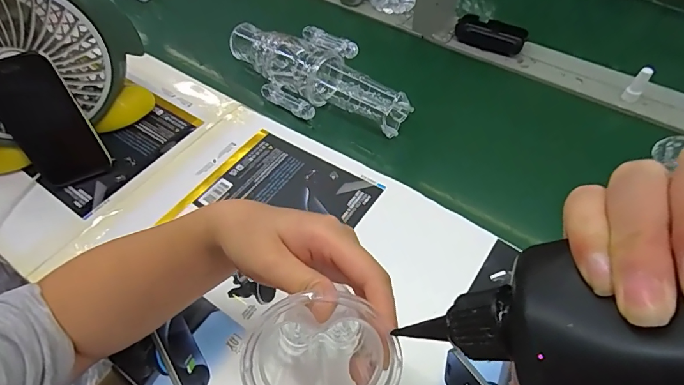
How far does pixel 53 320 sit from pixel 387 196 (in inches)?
13.42

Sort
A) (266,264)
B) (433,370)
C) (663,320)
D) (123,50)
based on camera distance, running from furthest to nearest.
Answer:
1. (123,50)
2. (433,370)
3. (266,264)
4. (663,320)

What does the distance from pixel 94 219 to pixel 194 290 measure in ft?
0.873

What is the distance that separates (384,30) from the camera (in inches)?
28.91

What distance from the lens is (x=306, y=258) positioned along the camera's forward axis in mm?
229

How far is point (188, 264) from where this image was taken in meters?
0.290

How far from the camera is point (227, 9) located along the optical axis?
874 millimetres

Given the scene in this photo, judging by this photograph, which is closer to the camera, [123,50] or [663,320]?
[663,320]

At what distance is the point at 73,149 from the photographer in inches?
28.24

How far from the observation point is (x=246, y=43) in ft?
2.073

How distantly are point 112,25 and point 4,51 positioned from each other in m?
0.129

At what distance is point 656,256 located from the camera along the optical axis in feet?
0.362

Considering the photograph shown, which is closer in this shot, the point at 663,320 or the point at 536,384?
the point at 663,320

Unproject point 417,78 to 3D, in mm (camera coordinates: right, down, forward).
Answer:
(124, -187, 687)

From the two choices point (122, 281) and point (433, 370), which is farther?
point (433, 370)

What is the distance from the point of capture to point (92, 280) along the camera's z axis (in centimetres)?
32.8

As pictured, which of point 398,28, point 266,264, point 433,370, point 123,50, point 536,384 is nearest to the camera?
point 536,384

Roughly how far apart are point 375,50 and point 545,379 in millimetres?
687

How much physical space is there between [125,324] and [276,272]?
17.6 cm

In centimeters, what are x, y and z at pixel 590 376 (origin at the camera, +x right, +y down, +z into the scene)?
(7.2, 5.3, 11.7)

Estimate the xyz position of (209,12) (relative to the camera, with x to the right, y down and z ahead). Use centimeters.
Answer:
(-27.7, -37.3, 86.9)

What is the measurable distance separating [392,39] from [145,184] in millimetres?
471

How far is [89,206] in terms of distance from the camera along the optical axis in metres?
0.499
